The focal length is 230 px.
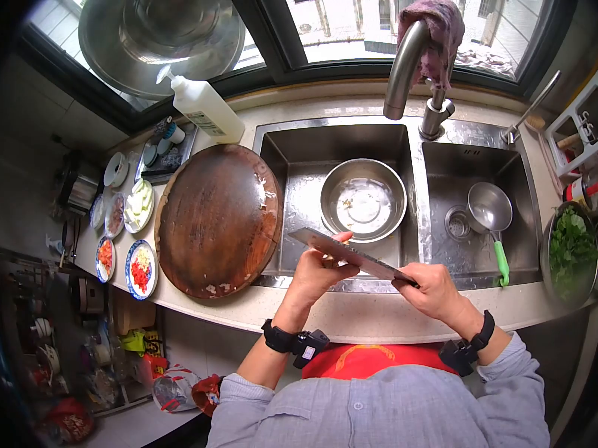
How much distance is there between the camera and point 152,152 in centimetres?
67.9

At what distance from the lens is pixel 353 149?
0.689m

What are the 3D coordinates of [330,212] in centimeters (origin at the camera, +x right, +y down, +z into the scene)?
(8.7, -3.3, 63.5)

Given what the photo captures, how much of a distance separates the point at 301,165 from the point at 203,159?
12.40 inches

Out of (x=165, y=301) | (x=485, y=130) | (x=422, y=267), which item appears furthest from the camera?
(x=165, y=301)

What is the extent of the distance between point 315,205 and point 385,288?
35.3 centimetres

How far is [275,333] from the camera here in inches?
12.09

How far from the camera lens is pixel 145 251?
0.602 m

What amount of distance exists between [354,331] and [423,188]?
32.8 cm

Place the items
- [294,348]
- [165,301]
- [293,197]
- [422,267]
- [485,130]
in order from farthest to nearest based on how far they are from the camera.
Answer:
[293,197]
[165,301]
[485,130]
[294,348]
[422,267]

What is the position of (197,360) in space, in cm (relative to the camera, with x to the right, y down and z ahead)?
(-79.6, 103.3, 139.7)

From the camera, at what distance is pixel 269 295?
0.471m

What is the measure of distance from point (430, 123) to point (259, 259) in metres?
0.472

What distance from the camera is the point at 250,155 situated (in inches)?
20.27

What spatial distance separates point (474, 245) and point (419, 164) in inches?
12.47

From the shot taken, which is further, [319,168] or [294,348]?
[319,168]

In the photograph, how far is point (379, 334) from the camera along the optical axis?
38.9 centimetres

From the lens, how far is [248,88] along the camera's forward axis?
1.895 feet

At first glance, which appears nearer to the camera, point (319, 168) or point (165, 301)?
point (165, 301)

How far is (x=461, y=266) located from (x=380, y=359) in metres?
0.394

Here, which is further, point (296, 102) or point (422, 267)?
point (296, 102)

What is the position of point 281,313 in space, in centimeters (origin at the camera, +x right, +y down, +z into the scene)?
(-2.6, 13.0, 31.6)

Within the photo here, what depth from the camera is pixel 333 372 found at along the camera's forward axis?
32.3 cm
